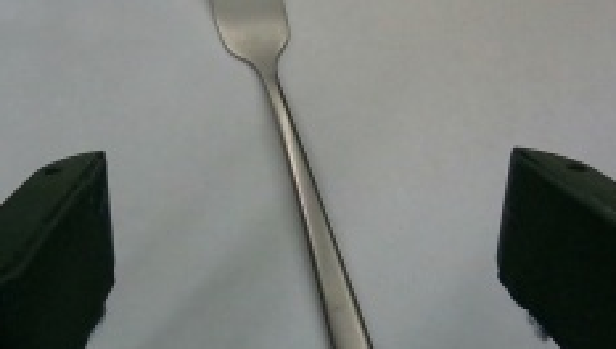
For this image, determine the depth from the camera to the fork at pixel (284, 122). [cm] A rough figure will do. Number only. 18
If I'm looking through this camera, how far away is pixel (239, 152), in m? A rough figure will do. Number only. 0.18
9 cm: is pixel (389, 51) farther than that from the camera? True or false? true
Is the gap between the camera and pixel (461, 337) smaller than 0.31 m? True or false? true
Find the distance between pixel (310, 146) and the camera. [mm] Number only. 181
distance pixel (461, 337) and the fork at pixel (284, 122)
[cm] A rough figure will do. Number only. 8
